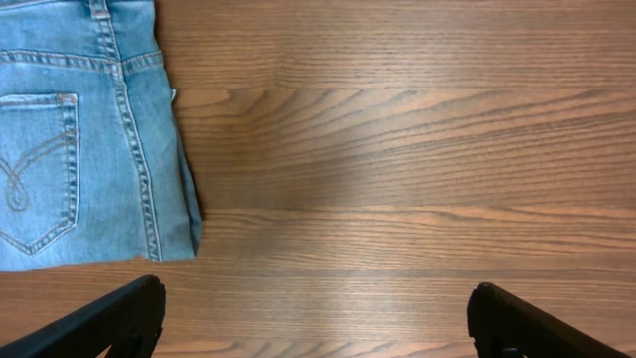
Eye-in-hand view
Looking at this photo, what's the depth of the back pocket at (38, 115) (cm)? A rough figure will do. -> 28 centimetres
Looking at the image, does the denim at (97, 199) sit to the right of the end effector? -> No
How much do the fingers need to go left or right to get in line with the back pocket at (38, 115) (cm)? A rough figure will do. -> Left 24 centimetres
How deep is the denim at (97, 199) relative to the fingertips, in the gripper's pointing direction (cm)? A rough figure will do. -> 18 centimetres
